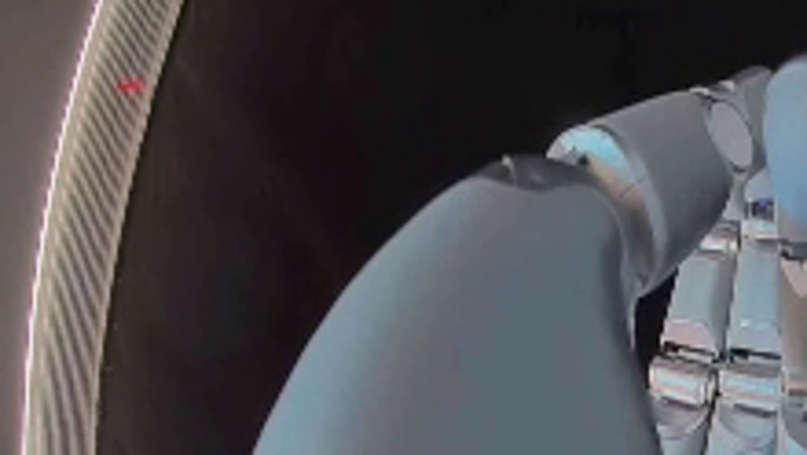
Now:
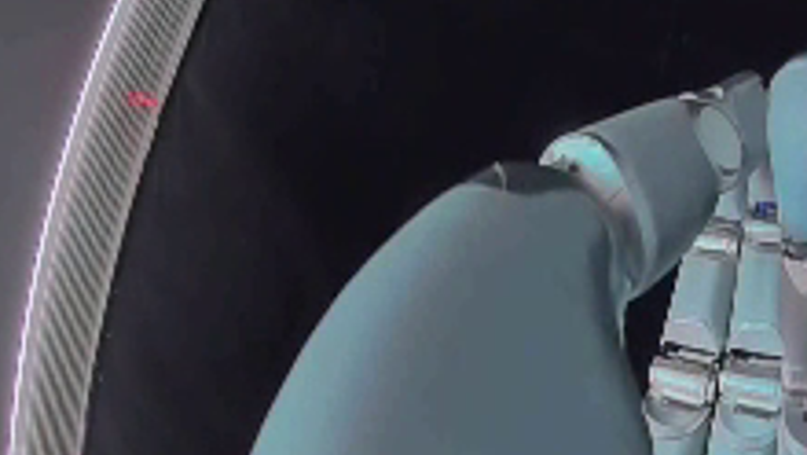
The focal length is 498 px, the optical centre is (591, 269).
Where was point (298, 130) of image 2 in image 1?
[293, 98]
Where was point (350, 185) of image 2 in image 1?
[348, 145]
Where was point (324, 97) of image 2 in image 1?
[317, 62]
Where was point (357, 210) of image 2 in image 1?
[357, 170]
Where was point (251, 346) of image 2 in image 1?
[258, 319]
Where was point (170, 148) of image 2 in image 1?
[165, 134]
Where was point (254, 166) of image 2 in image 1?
[251, 140]
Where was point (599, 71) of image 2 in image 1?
[593, 7]
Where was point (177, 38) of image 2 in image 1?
[165, 24]
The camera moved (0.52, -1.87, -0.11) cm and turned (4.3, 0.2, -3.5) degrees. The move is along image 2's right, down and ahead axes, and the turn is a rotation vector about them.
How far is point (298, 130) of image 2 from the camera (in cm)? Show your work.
In image 1: (293, 98)
Lens distortion: too large to triangulate
Depth by eye ≈ 82.8 cm
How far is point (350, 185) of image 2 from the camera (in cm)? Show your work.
In image 1: (348, 145)
Lens distortion: too large to triangulate
Depth by eye ≈ 76.7 cm
